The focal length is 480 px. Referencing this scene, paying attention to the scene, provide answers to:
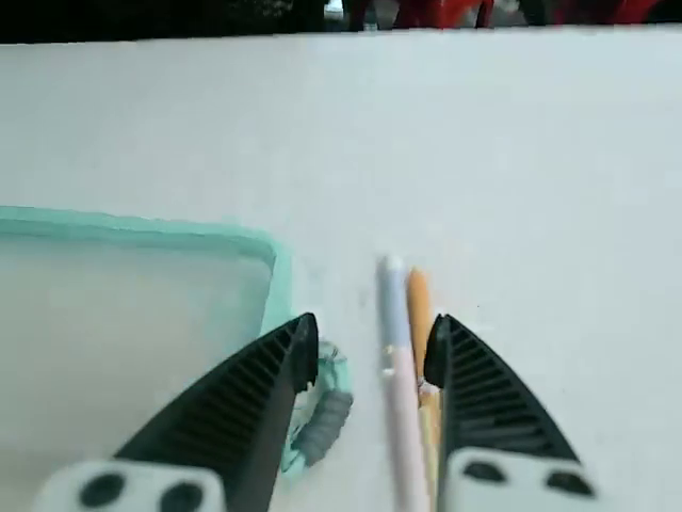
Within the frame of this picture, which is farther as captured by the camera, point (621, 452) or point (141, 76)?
point (141, 76)

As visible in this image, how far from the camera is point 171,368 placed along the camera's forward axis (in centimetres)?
26.8

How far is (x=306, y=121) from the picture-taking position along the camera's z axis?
37.7 centimetres

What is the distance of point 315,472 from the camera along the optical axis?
0.809ft

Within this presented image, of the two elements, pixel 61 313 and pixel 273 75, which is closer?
pixel 61 313

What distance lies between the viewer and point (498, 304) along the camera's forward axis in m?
0.297

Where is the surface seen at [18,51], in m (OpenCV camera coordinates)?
(-0.282, -0.173, 0.404)

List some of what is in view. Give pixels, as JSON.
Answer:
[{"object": "white pen", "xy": [396, 352]}, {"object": "yellow pen", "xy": [422, 320]}]

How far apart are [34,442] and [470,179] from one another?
308 millimetres

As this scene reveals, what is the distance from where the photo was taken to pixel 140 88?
1.270ft

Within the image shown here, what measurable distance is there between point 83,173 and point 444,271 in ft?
0.839

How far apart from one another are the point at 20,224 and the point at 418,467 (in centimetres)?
28.3

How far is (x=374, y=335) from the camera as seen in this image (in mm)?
285

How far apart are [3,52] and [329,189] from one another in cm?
31.1

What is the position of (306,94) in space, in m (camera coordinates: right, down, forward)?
(-0.037, -0.133, 0.394)

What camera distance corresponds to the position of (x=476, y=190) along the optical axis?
0.348 metres

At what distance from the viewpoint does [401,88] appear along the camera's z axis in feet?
1.335
